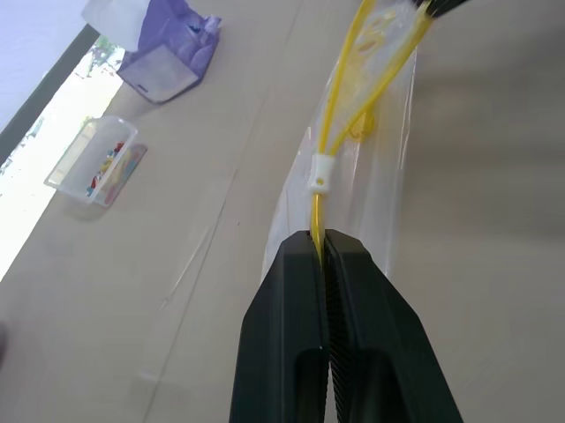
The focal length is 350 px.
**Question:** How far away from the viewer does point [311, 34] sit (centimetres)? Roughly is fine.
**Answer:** 31 cm.

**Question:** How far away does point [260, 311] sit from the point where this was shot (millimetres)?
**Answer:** 68 mm.

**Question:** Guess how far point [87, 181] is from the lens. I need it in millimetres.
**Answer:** 377 mm.

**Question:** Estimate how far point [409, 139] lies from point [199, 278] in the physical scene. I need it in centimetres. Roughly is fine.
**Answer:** 16 cm.

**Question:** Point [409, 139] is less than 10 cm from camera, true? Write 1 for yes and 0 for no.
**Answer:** 0

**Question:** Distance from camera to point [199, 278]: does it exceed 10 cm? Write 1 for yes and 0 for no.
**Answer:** 1

